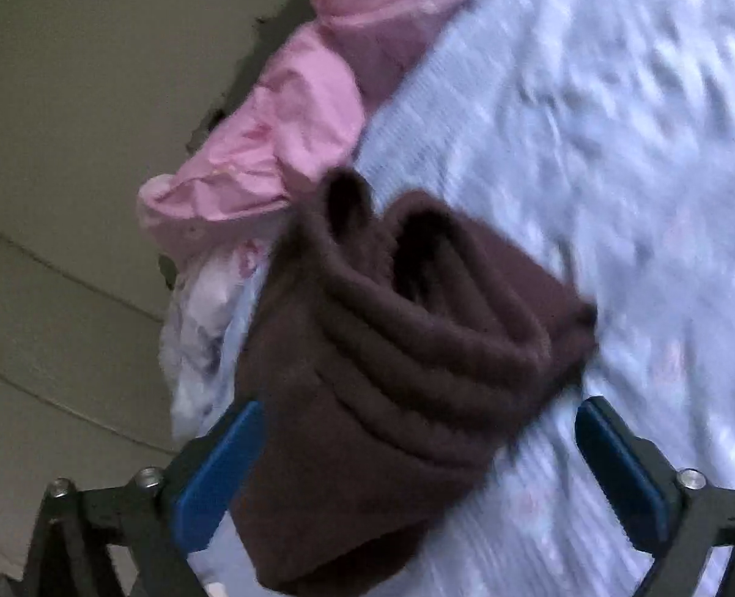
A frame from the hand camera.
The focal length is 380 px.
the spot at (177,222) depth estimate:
63.0 cm
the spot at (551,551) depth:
13.6 cm
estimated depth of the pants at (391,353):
15.0 cm
